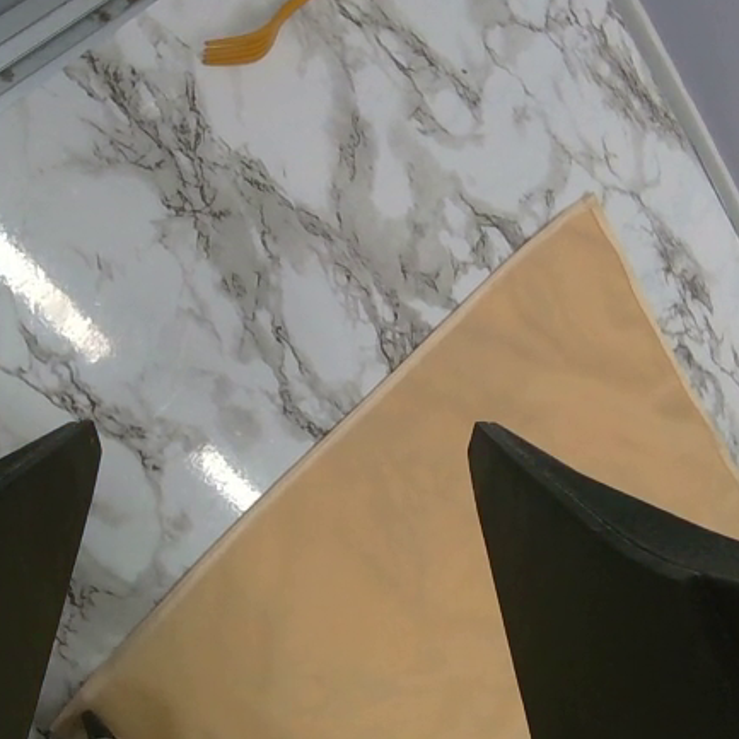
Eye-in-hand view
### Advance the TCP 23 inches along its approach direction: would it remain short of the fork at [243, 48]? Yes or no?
No.

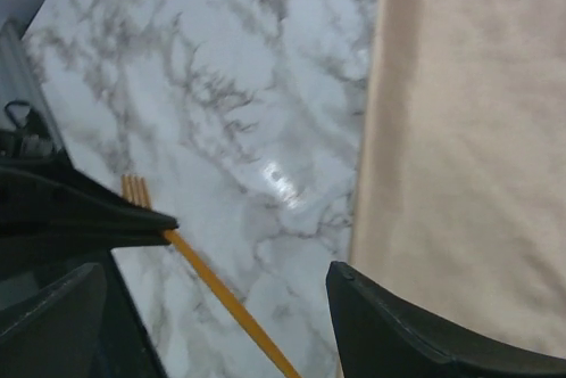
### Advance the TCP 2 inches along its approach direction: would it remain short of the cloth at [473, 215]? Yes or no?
Yes.

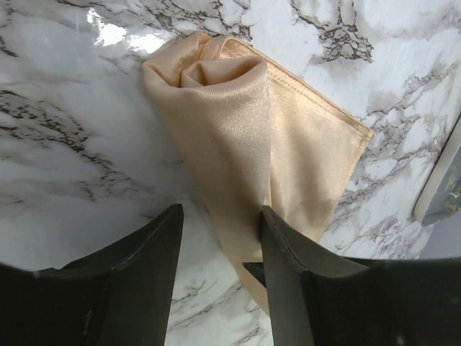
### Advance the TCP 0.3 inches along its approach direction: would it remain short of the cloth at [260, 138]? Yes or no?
Yes.

